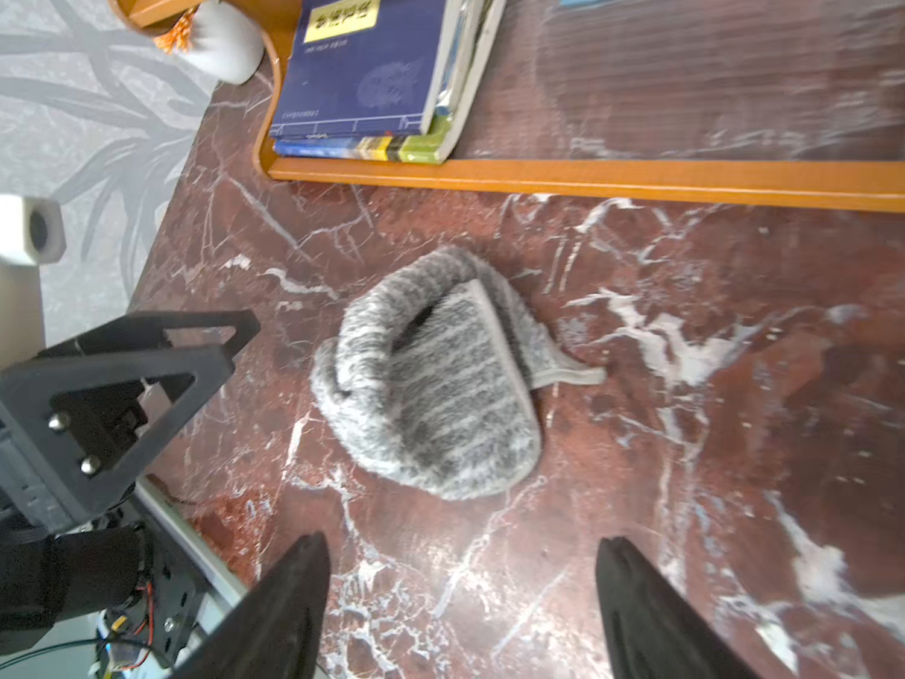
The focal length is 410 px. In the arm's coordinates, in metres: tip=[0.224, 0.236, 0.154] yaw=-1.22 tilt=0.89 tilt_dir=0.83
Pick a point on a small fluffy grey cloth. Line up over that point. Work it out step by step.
Small fluffy grey cloth: at (434, 363)
Spot straight below the gripper: (601, 498)
Gap right in the picture ≈ -0.073 m
Gap up in the picture ≈ 0.065 m
Picture right, in the arm's axes = (cos(yaw), sin(yaw)) = (cos(-1.22), sin(-1.22)) = (0.344, -0.939)
Picture up, in the arm's axes = (-sin(yaw), cos(yaw)) = (0.939, 0.344)
Move = gap right × picture right + gap up × picture up = -0.073 × (0.344, -0.939) + 0.065 × (0.939, 0.344) = (0.036, 0.091) m
New position = tip + move = (0.224, 0.236) + (0.036, 0.091) = (0.260, 0.327) m
Length of the move = √(0.036² + 0.091²) = 0.098 m
Lined up before moving (within 0.02 m)? 0.098 ≥ 0.02, so no
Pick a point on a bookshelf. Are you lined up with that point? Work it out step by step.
Bookshelf: at (780, 47)
Spot straight below the gripper: (601, 498)
Gap right in the picture ≈ 0.118 m
Gap up in the picture ≈ 0.225 m
Picture right, in the arm's axes = (cos(yaw), sin(yaw)) = (cos(-1.22), sin(-1.22)) = (0.344, -0.939)
Picture up, in the arm's axes = (-sin(yaw), cos(yaw)) = (0.939, 0.344)
Move = gap right × picture right + gap up × picture up = 0.118 × (0.344, -0.939) + 0.225 × (0.939, 0.344) = (0.252, -0.033) m
New position = tip + move = (0.224, 0.236) + (0.252, -0.033) = (0.476, 0.203) m
Length of the move = √(0.252² + (-0.033)²) = 0.254 m
Lined up (within 0.02 m)? 0.254 ≥ 0.02, so no
